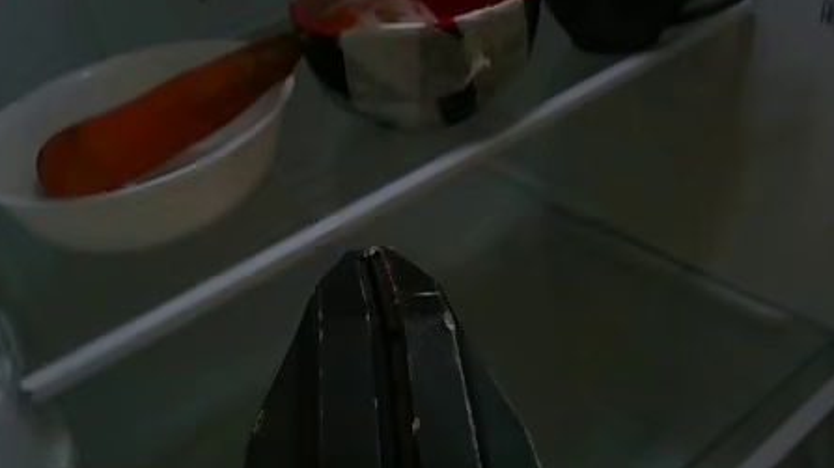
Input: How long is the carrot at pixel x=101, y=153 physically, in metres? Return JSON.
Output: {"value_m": 0.135}
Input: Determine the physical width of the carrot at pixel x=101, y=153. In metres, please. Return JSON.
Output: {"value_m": 0.032}
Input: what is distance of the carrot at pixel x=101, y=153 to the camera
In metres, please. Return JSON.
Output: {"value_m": 0.356}
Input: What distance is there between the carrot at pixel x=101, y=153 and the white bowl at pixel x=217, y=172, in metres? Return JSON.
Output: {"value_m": 0.077}
